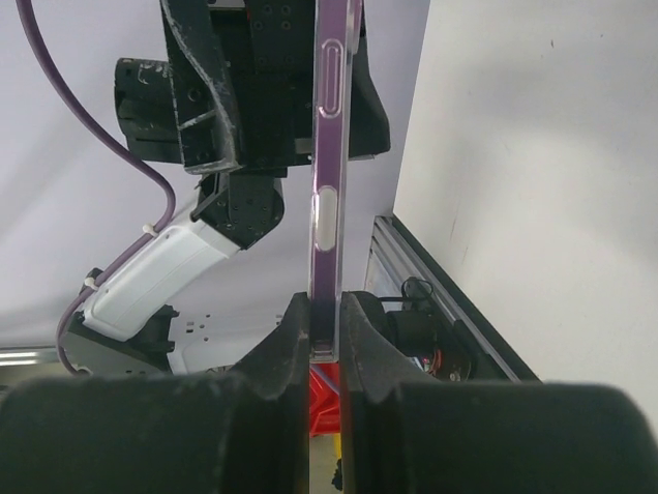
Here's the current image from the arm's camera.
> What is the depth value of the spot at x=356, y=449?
About 5.7 centimeters.
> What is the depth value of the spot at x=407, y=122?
About 75.0 centimeters.
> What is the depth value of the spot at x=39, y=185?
About 64.9 centimeters.
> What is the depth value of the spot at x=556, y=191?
About 34.2 centimeters.
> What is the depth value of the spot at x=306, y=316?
About 11.8 centimeters.
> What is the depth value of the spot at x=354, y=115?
About 17.5 centimeters.
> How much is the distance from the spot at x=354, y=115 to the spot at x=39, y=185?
About 67.4 centimeters.
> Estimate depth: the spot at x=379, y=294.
About 78.8 centimeters.
